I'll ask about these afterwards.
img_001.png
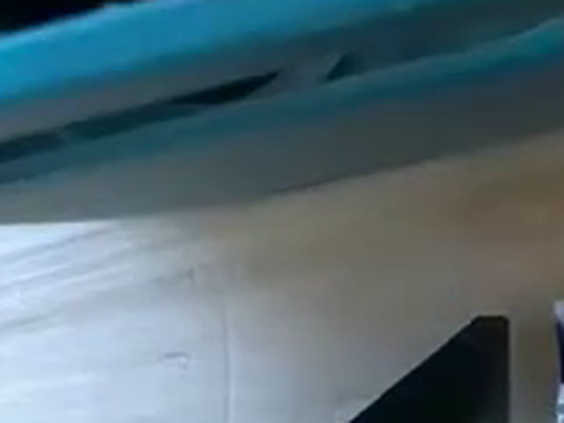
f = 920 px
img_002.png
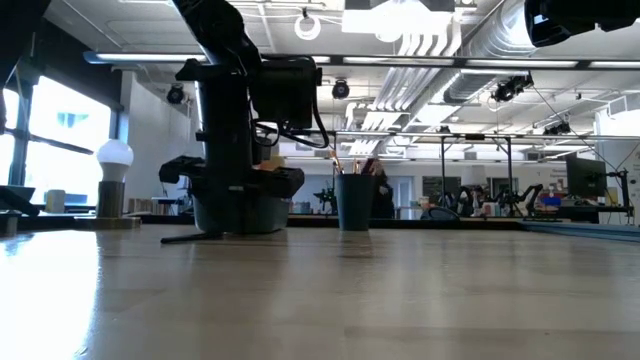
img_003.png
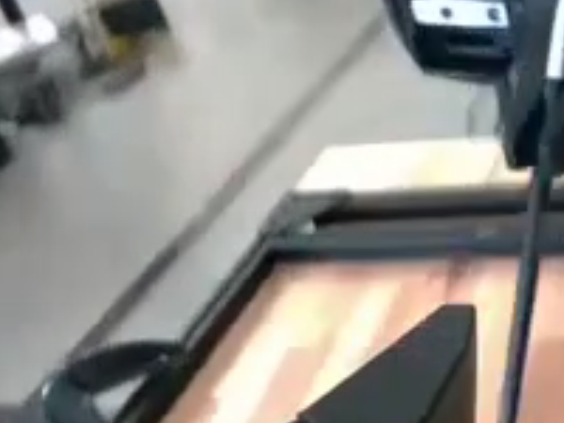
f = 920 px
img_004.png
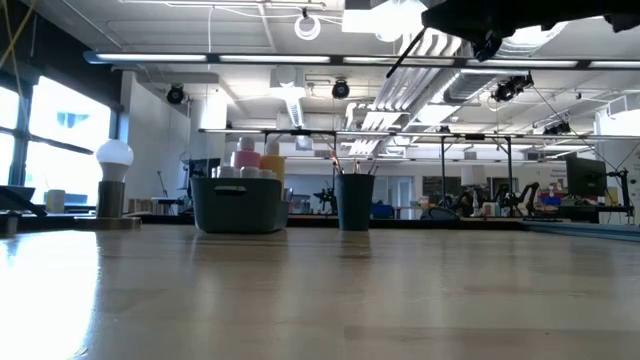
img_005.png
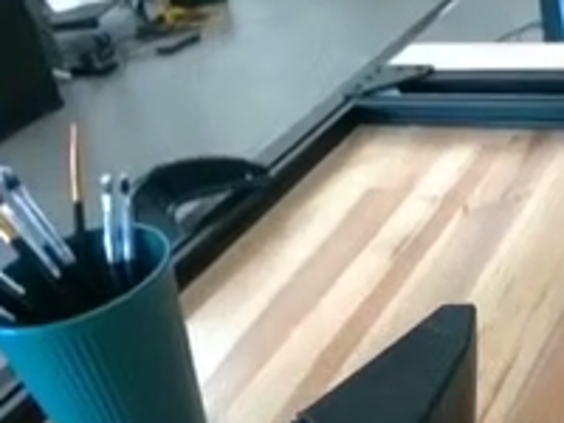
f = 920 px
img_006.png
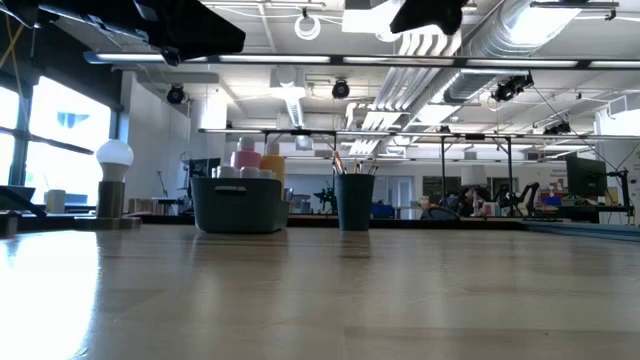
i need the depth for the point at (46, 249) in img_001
Looks like 13.0cm.

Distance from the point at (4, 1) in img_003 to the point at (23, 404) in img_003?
Around 216.9cm, point to point.

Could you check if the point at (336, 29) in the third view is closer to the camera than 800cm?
Yes

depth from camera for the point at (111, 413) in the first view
12.4cm or so.

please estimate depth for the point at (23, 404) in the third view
I'd estimate 236.6cm.

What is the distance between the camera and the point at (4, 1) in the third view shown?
Around 403.8cm.

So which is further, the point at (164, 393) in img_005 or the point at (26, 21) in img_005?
The point at (26, 21) in img_005, I'd say.

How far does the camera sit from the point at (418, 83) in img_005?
Approximately 78.4cm.

